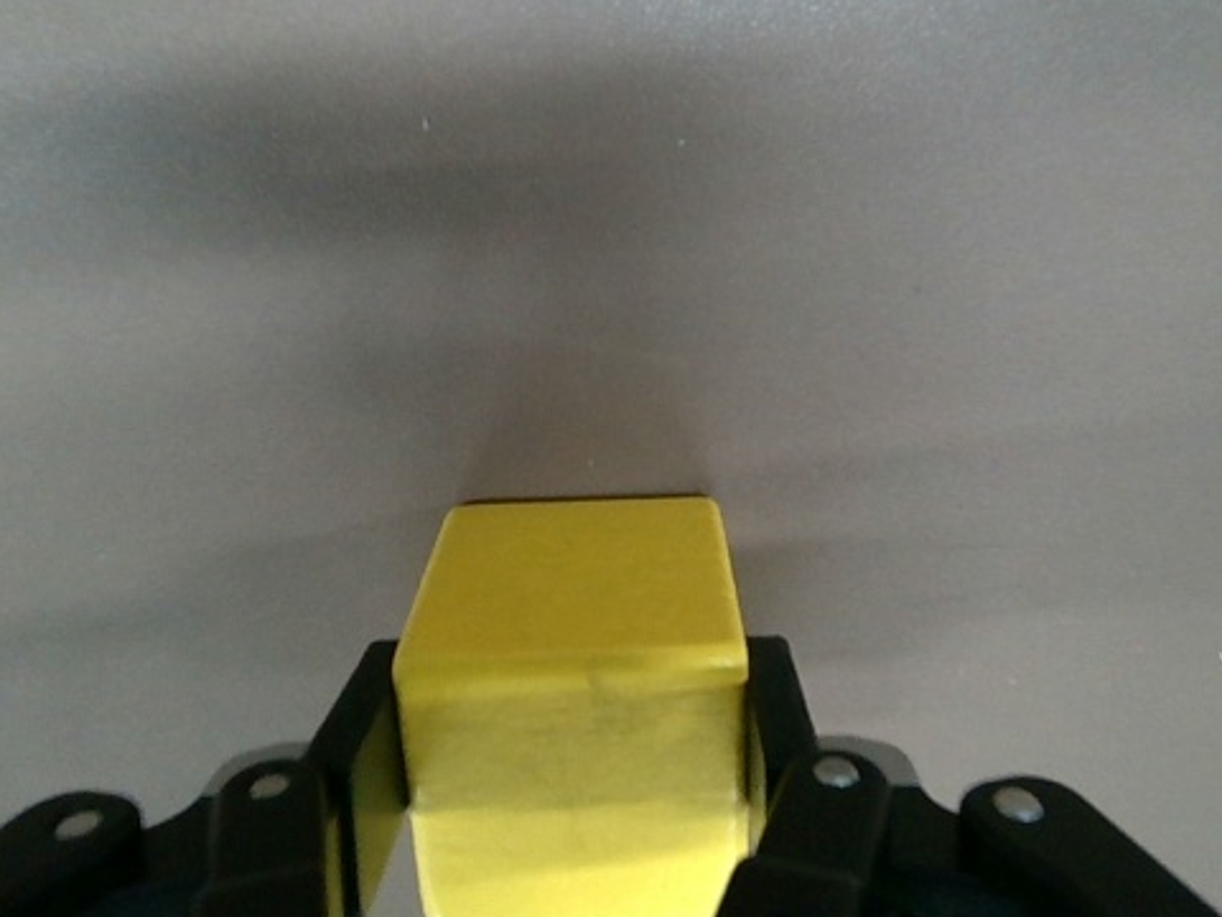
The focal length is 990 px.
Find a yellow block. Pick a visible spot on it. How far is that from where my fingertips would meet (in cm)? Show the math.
Where the fingertips would meet: pixel (577, 686), depth ≈ 16.4 cm
Yellow block: pixel (574, 683), depth ≈ 13.5 cm
Ahead = object depth - fingertip depth = 13.5 - 16.4 = -2.9 cm
Right of the fingertips ≈ 0.1 cm
Down from the fingertips ≈ -1.1 cm
Total distance = sqrt(ahead^2 + right^2 + down^2) = sqrt((-2.9)^2 + 0.1^2 + (-1.1)^2) = 3.1 cm
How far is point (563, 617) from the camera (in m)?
0.144
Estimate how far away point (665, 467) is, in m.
0.180
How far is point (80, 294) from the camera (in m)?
0.168
